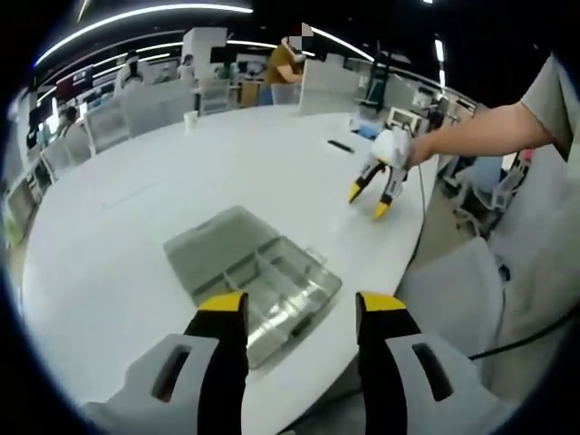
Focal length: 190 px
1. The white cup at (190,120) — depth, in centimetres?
The depth is 71.0 centimetres.
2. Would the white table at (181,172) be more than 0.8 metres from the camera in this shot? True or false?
false
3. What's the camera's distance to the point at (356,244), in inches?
Somewhere near 13.8 inches.
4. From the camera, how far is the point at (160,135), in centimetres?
The camera is 68.6 centimetres from the point at (160,135).
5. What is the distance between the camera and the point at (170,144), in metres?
I'd say 0.601 metres.
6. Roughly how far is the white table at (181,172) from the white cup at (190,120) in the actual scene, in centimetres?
Around 42.8 centimetres.
